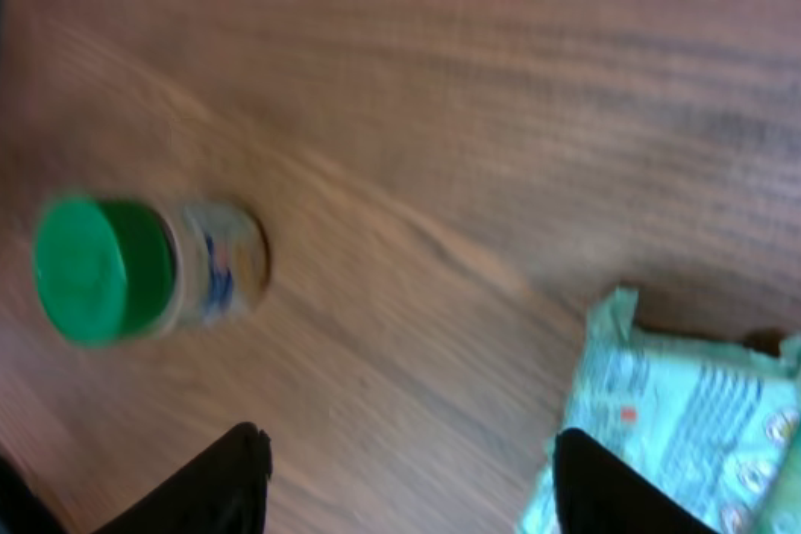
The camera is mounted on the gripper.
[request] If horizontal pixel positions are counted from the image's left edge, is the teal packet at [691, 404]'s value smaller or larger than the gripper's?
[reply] larger
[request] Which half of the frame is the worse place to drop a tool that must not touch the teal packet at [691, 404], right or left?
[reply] right
